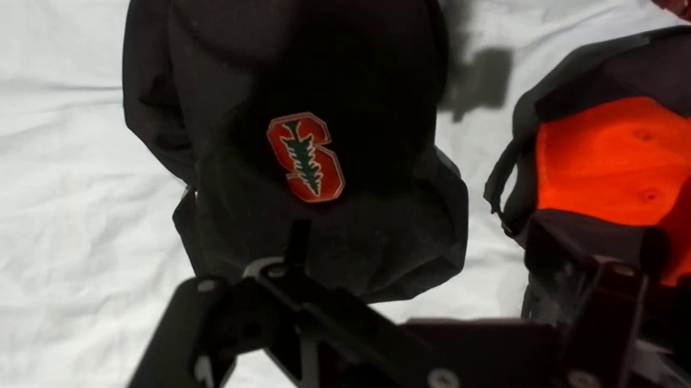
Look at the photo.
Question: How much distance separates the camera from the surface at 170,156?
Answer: 0.259 metres

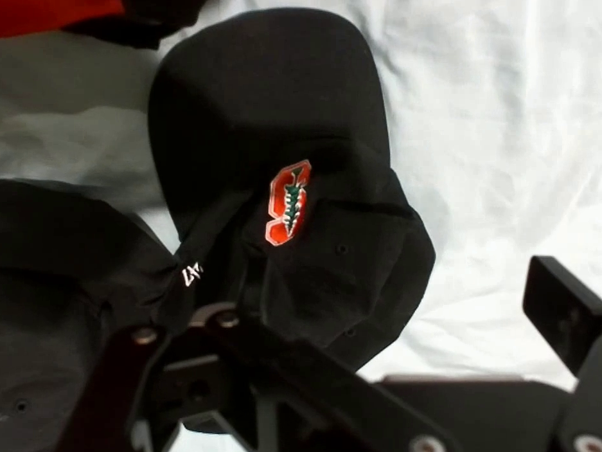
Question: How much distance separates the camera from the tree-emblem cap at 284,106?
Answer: 0.289 metres

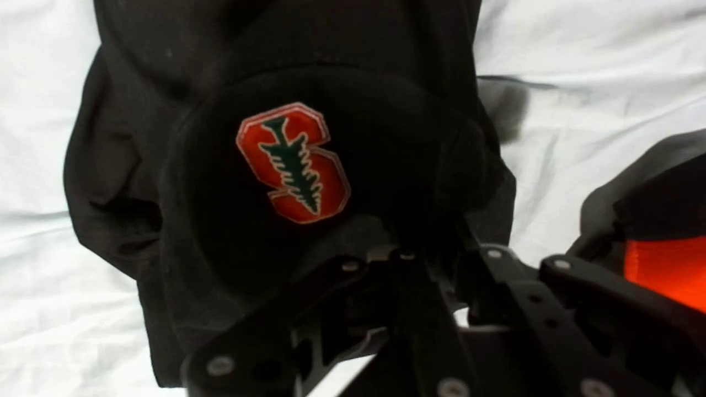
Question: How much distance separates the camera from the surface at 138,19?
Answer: 0.145 metres

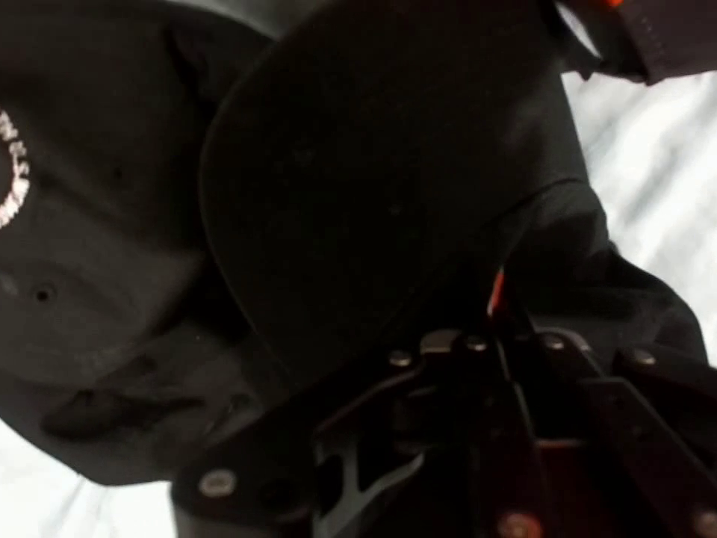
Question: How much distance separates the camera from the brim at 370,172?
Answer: 0.156 metres

